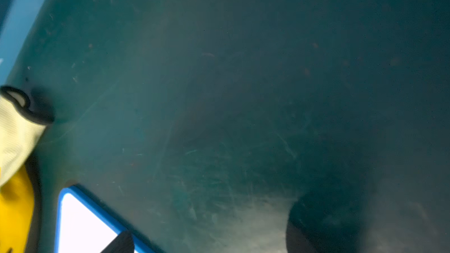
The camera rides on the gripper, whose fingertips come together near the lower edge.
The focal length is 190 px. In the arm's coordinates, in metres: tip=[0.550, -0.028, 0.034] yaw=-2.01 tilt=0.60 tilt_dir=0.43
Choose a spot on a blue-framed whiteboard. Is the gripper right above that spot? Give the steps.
Blue-framed whiteboard: pixel (88, 228)
Where the gripper would land: (224, 222)
Error right in the image ~ -0.136 m
Error up in the image ~ -0.039 m
Image right, in the arm's axes = (cos(yaw), sin(yaw)) = (cos(-2.01), sin(-2.01)) = (-0.425, -0.905)
Image up, in the arm's axes = (-sin(yaw), cos(yaw)) = (0.905, -0.425)
Move = error right * image right + error up * image up = -0.136 * (-0.425, -0.905) + (-0.039) * (0.905, -0.425) = (0.023, 0.140) m
Target = tip + move = (0.550, -0.028) + (0.023, 0.140) = (0.573, 0.112) m
Distance to move = sqrt(0.023**2 + 0.140**2) = 0.142 m
Lined up (within 0.02 m)? 0.142 >= 0.02, so no
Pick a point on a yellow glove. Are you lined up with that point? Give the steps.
Yellow glove: pixel (3, 230)
Where the gripper would land: (224, 222)
Error right in the image ~ -0.251 m
Error up in the image ~ -0.058 m
Image right, in the arm's axes = (cos(yaw), sin(yaw)) = (cos(-2.01), sin(-2.01)) = (-0.425, -0.905)
Image up, in the arm's axes = (-sin(yaw), cos(yaw)) = (0.905, -0.425)
Move = error right * image right + error up * image up = -0.251 * (-0.425, -0.905) + (-0.058) * (0.905, -0.425) = (0.054, 0.252) m
Target = tip + move = (0.550, -0.028) + (0.054, 0.252) = (0.604, 0.224) m
Distance to move = sqrt(0.054**2 + 0.252**2) = 0.258 m
Lined up (within 0.02 m)? 0.258 >= 0.02, so no
